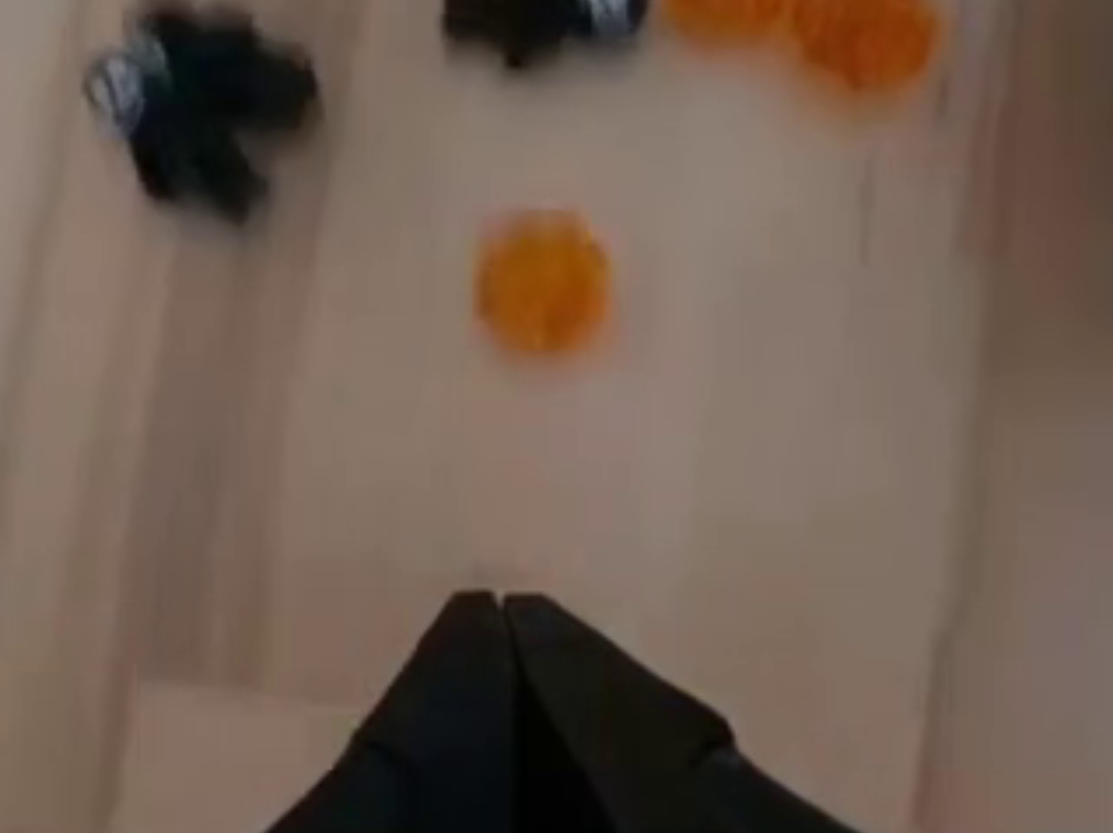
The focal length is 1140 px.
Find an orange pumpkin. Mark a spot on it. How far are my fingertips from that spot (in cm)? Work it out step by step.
Where the fingertips would meet: at (529, 656), depth ≈ 11.0 cm
Orange pumpkin: at (544, 267), depth ≈ 19.5 cm
Ahead = object depth - fingertip depth = 19.5 - 11.0 = 8.5 cm
Right of the fingertips ≈ 1.1 cm
Down from the fingertips ≈ -5.2 cm
Distance = √(ahead² + right² + down²) = √(8.5² + 1.1² + (-5.2)²) = 10.0 cm
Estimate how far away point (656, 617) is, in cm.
19.2
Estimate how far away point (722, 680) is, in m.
0.191
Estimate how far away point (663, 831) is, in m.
0.063
